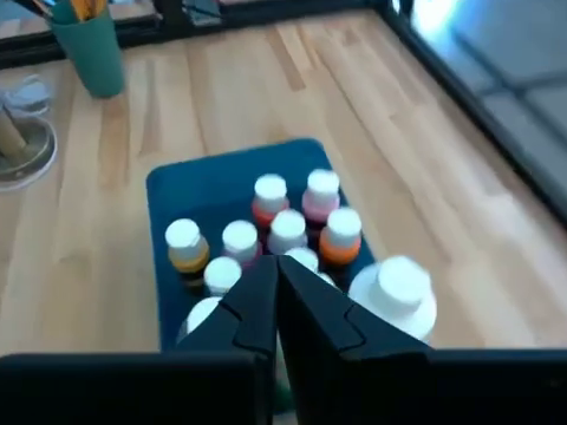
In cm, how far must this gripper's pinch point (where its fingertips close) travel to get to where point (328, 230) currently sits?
20.5

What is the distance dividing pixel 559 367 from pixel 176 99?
23.11 inches

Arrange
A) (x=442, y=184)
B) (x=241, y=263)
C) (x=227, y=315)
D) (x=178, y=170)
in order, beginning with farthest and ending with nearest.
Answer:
1. (x=442, y=184)
2. (x=178, y=170)
3. (x=241, y=263)
4. (x=227, y=315)

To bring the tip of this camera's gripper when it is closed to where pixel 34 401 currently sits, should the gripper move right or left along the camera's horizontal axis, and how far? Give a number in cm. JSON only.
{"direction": "left", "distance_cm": 2.2}

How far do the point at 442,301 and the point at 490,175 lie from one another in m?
0.186

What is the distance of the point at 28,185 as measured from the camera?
0.457m

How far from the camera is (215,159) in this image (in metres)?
0.397

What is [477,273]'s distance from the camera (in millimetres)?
397

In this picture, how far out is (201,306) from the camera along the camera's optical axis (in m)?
0.196

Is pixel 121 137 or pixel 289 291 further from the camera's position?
pixel 121 137

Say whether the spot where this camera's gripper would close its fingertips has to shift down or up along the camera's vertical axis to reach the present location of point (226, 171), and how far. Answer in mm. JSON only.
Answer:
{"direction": "up", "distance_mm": 62}

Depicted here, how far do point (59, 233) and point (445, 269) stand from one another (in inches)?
16.43

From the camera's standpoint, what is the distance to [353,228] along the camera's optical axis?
30.5 centimetres

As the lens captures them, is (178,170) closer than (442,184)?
Yes

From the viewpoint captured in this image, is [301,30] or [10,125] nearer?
[10,125]

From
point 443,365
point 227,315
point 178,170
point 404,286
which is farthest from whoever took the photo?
point 178,170

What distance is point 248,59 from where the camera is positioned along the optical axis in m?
0.629

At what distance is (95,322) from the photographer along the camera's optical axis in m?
0.354

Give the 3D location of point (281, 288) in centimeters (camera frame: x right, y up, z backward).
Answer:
(-0.1, -1.8, -9.1)

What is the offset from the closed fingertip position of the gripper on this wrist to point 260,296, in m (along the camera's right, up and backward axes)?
(-0.005, 0.001, 0.032)

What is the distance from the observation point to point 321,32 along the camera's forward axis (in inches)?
26.69

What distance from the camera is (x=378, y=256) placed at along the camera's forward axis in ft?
1.334

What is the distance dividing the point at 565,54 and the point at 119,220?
2.094 metres

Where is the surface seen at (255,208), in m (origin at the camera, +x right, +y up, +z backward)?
(-0.025, 0.004, -0.342)

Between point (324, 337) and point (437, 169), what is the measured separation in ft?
1.494

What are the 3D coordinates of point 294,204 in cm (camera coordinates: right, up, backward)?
(1.2, 0.9, -43.9)

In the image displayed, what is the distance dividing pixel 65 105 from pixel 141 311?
37.9 cm
